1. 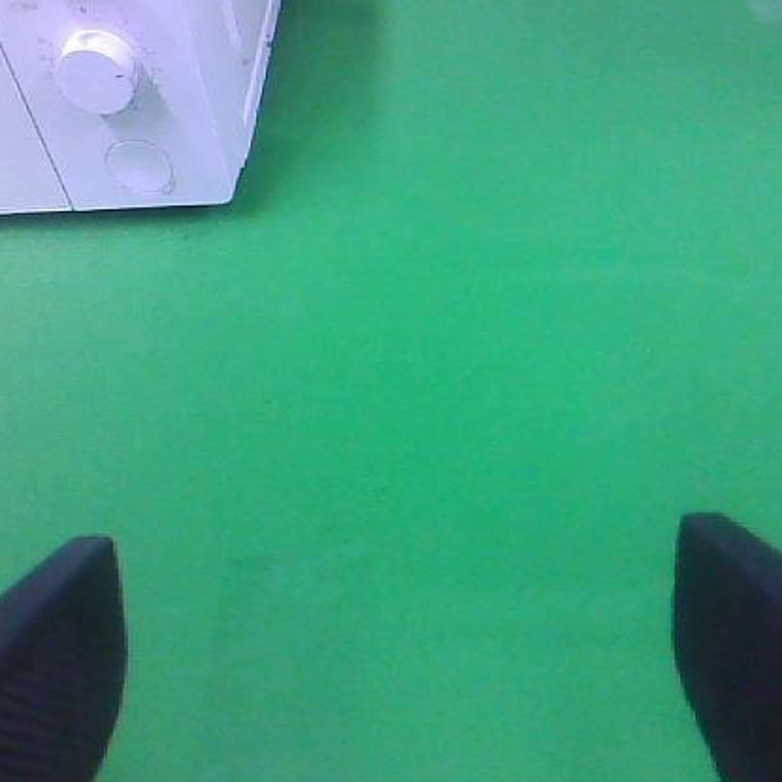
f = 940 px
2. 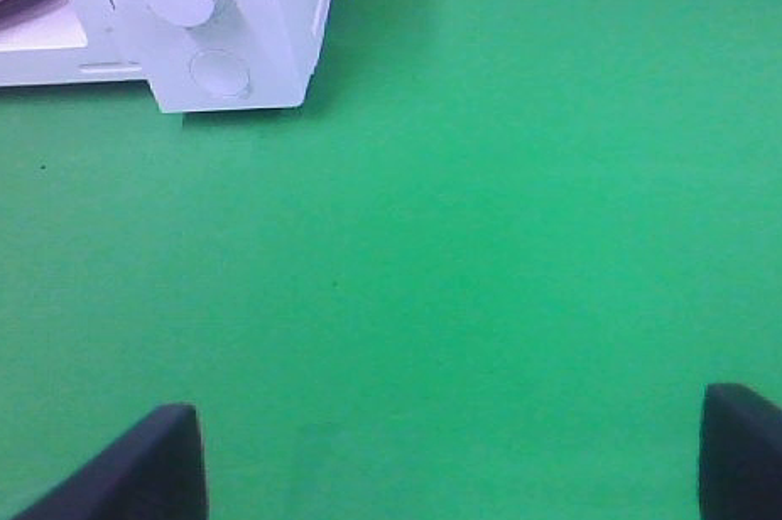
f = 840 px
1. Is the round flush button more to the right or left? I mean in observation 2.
left
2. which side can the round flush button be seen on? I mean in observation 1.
left
